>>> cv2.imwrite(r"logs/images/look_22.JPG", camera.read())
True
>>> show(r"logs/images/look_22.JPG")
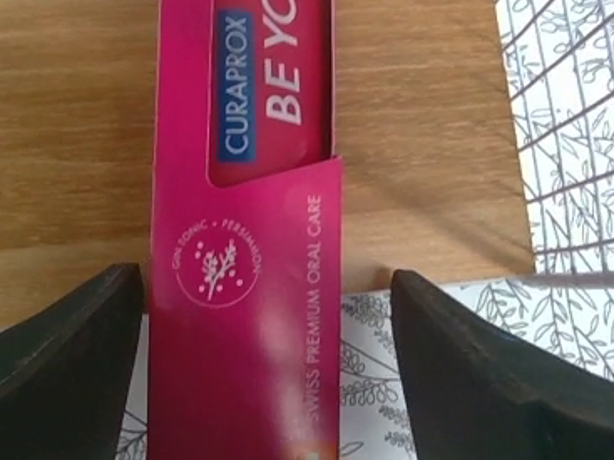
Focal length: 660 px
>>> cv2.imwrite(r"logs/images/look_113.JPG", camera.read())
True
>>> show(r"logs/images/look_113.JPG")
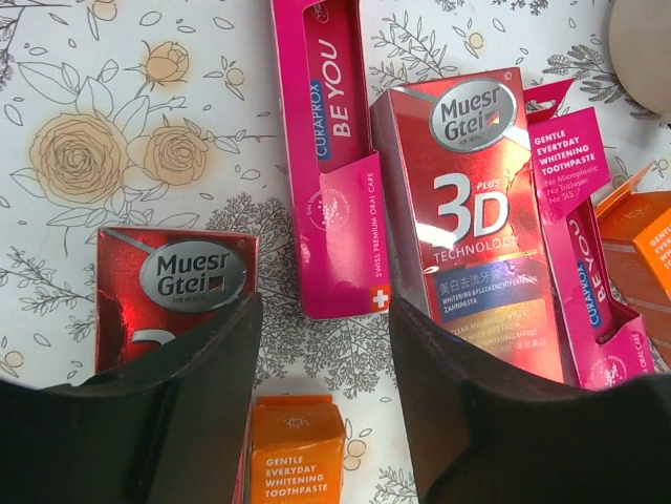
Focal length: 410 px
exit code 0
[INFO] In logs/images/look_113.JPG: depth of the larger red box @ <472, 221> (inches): 7
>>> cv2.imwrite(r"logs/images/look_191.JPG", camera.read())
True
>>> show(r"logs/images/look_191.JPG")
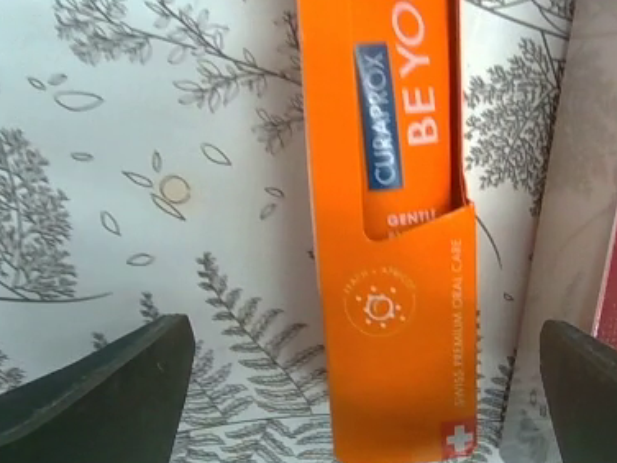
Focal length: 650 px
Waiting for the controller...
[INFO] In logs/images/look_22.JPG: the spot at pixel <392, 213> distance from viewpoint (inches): 6
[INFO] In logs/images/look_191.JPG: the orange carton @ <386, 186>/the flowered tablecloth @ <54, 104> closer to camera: orange carton
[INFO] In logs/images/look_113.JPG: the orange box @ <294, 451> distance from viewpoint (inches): 6
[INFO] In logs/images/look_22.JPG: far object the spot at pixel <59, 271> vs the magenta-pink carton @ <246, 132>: spot at pixel <59, 271>
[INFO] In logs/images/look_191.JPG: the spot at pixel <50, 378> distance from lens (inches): 4
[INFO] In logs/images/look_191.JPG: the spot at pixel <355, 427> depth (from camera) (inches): 6
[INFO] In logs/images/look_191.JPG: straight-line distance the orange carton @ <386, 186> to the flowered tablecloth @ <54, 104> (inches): 3
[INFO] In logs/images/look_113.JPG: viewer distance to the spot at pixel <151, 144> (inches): 7
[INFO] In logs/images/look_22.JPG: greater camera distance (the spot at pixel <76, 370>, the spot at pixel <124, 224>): spot at pixel <124, 224>
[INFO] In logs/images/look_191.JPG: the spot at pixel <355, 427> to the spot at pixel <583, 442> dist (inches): 2
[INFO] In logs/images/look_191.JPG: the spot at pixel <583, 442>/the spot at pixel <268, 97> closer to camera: spot at pixel <583, 442>
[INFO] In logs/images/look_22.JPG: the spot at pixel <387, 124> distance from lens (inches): 6
